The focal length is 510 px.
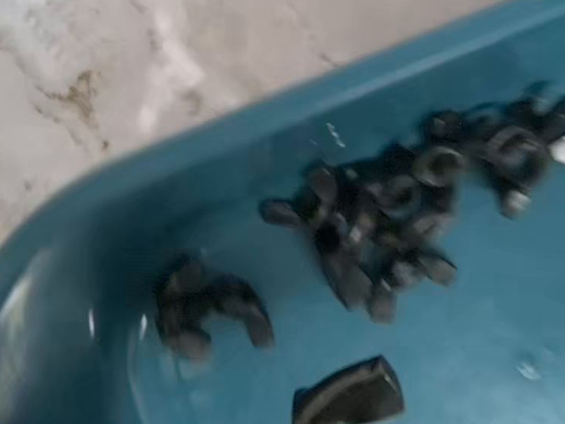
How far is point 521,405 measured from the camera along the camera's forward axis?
0.146 m

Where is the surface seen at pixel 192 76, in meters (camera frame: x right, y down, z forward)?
(-0.026, -0.037, 0.150)

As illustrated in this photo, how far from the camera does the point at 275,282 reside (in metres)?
0.147

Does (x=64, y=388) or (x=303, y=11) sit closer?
(x=64, y=388)

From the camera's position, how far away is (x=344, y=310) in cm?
14.6

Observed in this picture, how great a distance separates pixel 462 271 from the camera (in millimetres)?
145

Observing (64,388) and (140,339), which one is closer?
(64,388)

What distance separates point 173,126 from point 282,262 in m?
0.048

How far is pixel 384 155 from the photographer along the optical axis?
0.137m

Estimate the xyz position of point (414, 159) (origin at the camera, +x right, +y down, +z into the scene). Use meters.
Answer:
(0.035, -0.013, 0.133)

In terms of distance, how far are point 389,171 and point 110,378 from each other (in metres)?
0.091

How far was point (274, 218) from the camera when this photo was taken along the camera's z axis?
14.5cm

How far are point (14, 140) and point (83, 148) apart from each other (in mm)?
20

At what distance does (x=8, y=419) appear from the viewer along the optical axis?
0.107 meters

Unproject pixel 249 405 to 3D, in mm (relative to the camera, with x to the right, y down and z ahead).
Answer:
(-9, 51, 148)

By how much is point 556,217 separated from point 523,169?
17 mm

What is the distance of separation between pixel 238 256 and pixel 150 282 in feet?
0.083

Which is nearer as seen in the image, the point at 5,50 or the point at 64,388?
the point at 64,388

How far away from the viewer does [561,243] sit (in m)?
0.144

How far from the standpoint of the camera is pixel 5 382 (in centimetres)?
10.4
